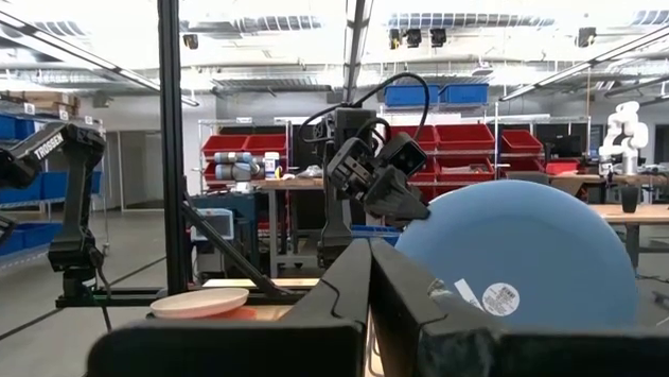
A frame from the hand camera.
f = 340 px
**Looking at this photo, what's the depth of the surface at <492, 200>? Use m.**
0.38 m

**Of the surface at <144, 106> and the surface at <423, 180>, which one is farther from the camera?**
the surface at <144, 106>

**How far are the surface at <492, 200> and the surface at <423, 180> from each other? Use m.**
3.26 m

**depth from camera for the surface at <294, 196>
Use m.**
3.20 m

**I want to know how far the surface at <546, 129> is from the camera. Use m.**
4.68 m

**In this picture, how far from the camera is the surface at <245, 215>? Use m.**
2.57 m

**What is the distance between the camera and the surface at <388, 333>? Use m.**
0.08 m

